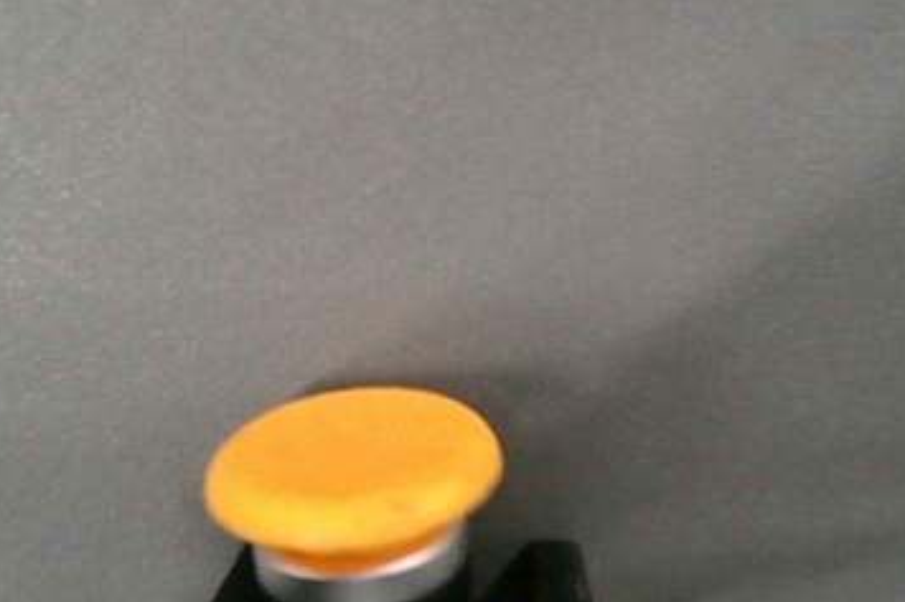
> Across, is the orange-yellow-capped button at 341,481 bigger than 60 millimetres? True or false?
False
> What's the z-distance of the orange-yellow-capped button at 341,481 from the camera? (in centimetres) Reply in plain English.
The depth of the orange-yellow-capped button at 341,481 is 12.8 centimetres.
